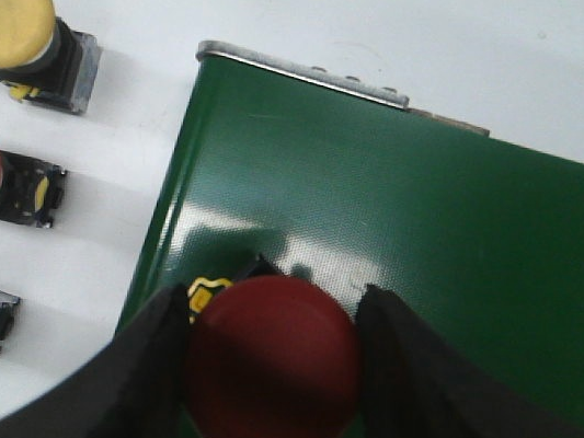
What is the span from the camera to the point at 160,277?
0.628 feet

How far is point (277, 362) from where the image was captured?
0.115 metres

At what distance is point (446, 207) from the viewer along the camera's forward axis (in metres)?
0.201

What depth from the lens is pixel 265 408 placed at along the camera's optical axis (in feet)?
0.371

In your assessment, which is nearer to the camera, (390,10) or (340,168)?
(340,168)

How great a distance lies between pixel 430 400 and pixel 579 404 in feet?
0.478

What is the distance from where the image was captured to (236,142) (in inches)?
7.73

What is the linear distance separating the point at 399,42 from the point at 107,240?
176 mm

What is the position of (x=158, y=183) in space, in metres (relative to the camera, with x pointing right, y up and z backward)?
(-0.065, 0.017, -0.260)

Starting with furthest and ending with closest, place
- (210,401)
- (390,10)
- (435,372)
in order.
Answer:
(390,10) > (210,401) > (435,372)

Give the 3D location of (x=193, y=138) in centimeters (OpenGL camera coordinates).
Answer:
(-3.6, 3.0, -19.6)

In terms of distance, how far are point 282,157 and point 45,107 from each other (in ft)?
0.430

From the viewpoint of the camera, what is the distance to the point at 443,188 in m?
0.201

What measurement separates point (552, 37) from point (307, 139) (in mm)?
167

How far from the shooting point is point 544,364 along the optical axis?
200 mm

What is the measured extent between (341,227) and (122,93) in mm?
137

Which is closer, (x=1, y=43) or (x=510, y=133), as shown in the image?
(x=1, y=43)

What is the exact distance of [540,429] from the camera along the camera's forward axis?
0.235 ft

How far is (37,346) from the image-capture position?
9.86 inches

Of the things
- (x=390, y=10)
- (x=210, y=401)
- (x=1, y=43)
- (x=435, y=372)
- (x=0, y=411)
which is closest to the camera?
(x=435, y=372)

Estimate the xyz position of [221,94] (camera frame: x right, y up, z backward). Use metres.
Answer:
(-0.026, 0.046, -0.197)

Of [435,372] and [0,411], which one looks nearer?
[435,372]

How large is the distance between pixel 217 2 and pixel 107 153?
0.309 ft
